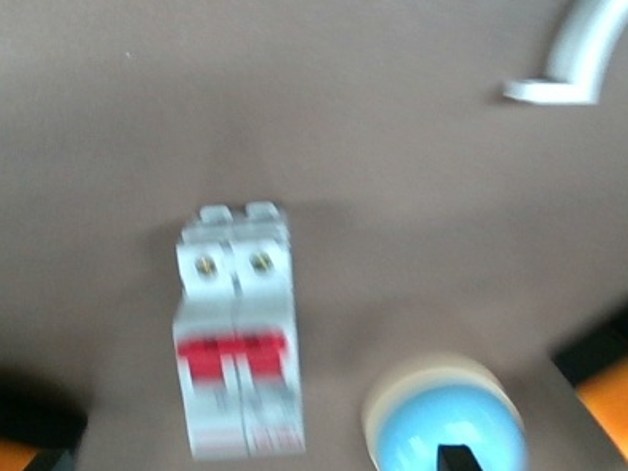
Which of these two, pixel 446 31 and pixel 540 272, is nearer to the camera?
pixel 446 31

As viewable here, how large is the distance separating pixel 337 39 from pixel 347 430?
0.539ft

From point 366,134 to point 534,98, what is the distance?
2.33 inches

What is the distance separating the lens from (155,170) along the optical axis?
23.0cm

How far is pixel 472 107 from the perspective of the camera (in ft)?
0.747

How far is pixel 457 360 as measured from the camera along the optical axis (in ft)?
0.857

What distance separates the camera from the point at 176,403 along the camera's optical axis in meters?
0.264

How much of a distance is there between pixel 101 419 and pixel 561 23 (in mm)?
241

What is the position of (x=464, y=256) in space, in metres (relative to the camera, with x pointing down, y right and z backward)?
(0.008, 0.059, -0.247)

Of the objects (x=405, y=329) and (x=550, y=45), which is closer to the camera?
(x=550, y=45)

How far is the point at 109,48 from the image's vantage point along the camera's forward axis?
0.214 meters

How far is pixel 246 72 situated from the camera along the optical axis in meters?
0.219

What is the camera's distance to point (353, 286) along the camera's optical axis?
0.250 m

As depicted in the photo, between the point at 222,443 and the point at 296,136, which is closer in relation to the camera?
the point at 222,443

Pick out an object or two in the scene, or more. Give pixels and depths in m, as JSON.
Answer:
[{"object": "breaker", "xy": [238, 334], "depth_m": 0.180}]

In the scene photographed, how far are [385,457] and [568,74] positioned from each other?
15.8cm

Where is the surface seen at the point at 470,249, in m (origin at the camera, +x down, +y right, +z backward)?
(0.006, 0.062, -0.247)

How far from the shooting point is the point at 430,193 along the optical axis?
238 mm
